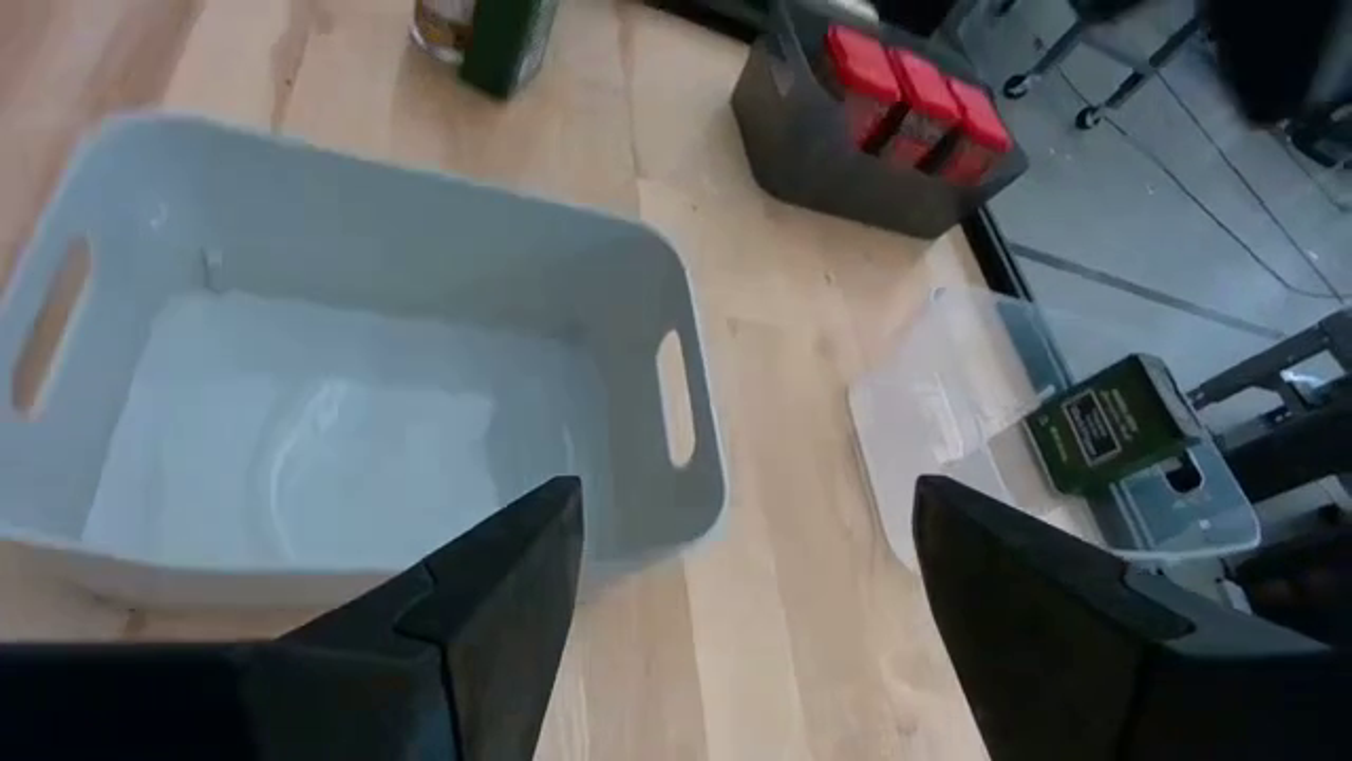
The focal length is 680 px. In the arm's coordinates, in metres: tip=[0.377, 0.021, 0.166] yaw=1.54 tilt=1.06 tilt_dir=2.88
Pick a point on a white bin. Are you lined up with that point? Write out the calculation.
White bin: pixel (364, 337)
Where the gripper would land if it went straight down: (525, 716)
Error right in the picture ~ -0.090 m
Error up in the picture ~ 0.136 m
Picture right, in the arm's axes = (cos(yaw), sin(yaw)) = (cos(1.54), sin(1.54)) = (0.031, 1.000)
Picture up, in the arm's axes = (-sin(yaw), cos(yaw)) = (-1.000, 0.031)
Move = error right * picture right + error up * picture up = -0.090 * (0.031, 1.000) + 0.136 * (-1.000, 0.031) = (-0.139, -0.086) m
New position = tip + move = (0.377, 0.021) + (-0.139, -0.086) = (0.238, -0.065) m
Length of the move = sqrt((-0.139)**2 + (-0.086)**2) = 0.163 m
Lined up (within 0.02 m)? 0.163 >= 0.02, so no
